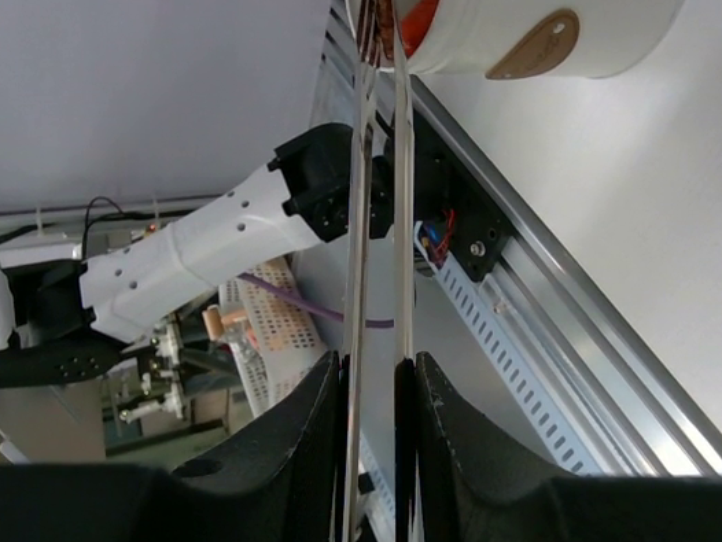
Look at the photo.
Q1. What's the z-distance of the surface at x=681, y=146 from the camera (m)? Roughly is fine.
A1. 0.29 meters

Q2. depth of the surface at x=579, y=382
I need it in m. Roughly is fine.
A2. 0.39 meters

Q3. What's the distance from my viewpoint to the surface at x=320, y=294 (m)? Roughly is fine.
A3. 0.85 meters

Q4. quick q: the surface at x=593, y=265 farther from cam than the surface at x=293, y=402?
A4. yes

Q5. At what distance from the camera does the surface at x=132, y=154 appear (m)? Roughly is fine.
A5. 0.71 meters

